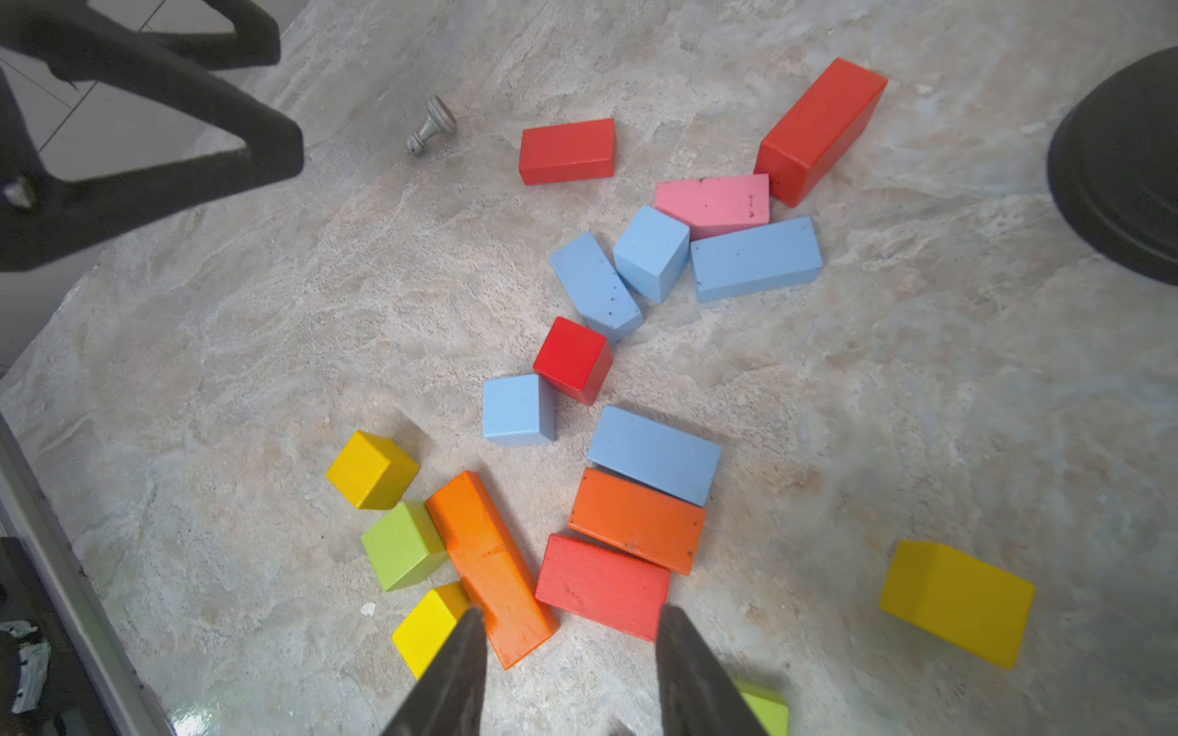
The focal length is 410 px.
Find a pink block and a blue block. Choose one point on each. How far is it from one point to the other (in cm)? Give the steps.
Pink block: at (721, 205), depth ≈ 23.1 cm
Blue block: at (672, 461), depth ≈ 20.3 cm
Difference across the image ≈ 13.4 cm
Depth difference = 23.1 − 20.3 = 2.8 cm
Straight-line distance = √(difference across the image² + depth difference²) = √(13.4² + 2.8²) = 13.7 cm
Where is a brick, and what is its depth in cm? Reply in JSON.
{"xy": [807, 141], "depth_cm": 21.2}
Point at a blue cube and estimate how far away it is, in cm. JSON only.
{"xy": [517, 400], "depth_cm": 21.5}
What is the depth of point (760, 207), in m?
0.225
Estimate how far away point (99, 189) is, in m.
0.120
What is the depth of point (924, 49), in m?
0.244
